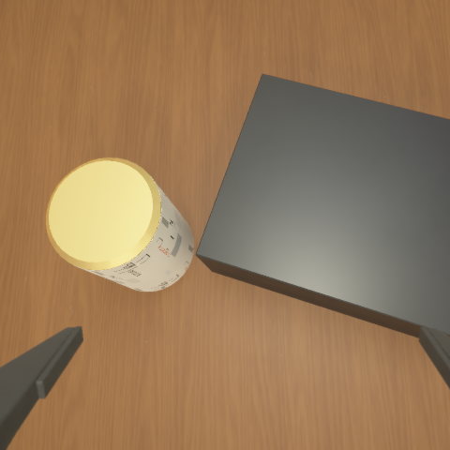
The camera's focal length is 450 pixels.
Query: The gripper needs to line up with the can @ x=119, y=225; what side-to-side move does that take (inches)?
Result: Left 3.2 inches
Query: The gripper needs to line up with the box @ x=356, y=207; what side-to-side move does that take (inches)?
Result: Right 2.8 inches
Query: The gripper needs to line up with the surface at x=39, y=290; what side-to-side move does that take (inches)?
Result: Left 7.1 inches
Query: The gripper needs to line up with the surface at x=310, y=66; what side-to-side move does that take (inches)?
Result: Right 2.2 inches
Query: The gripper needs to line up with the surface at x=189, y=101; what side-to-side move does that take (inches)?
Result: Left 2.3 inches
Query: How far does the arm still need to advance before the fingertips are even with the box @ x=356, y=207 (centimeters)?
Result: 18.2 centimeters
